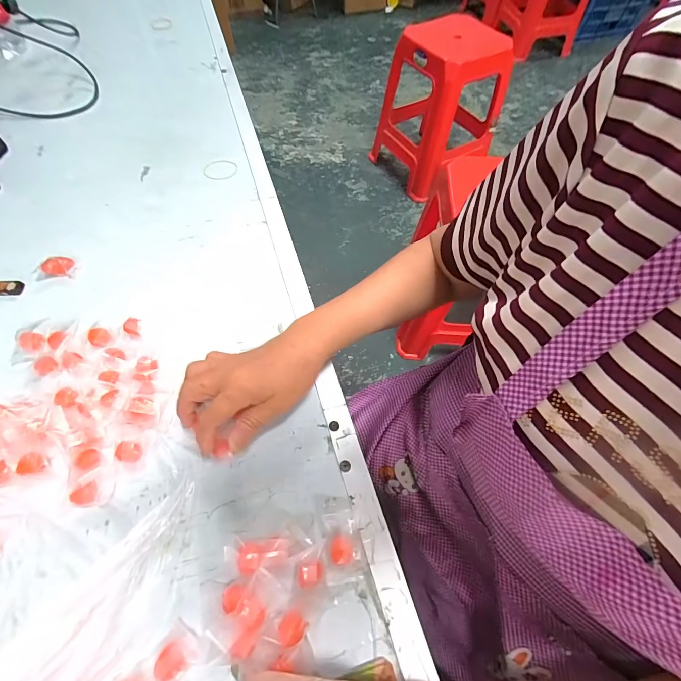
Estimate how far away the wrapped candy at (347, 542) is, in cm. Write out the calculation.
Endpoints: (336, 511), (352, 582)
Actual size ≈ 6.1 cm
Size in pixels = √((352 - 336)² + (582 - 511)²) = 73 px
Focal length ≈ 340 px
Depth = focal length · actual size / size in pixels = 340 · 6.1 / 73 = 28.4 cm
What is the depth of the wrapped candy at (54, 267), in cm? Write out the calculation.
Endpoints: (37, 268), (75, 266)
Actual size ≈ 4.6 cm
Size in pixels = √((75 - 37)² + (268 - 266)²) = 38 px
Depth = focal length · actual size / size in pixels = 340 · 4.6 / 38 = 41.2 cm
